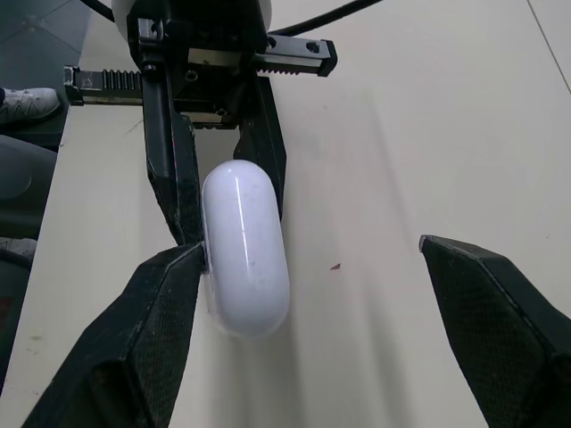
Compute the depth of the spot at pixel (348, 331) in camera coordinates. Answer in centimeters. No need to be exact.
20 cm.
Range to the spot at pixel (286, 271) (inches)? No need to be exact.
4 in.
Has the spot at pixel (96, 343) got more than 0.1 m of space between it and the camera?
No.
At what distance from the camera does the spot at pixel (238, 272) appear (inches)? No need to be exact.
4 in.
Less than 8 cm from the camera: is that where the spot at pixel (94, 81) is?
No.
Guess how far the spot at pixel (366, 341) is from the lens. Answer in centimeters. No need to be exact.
20 cm.
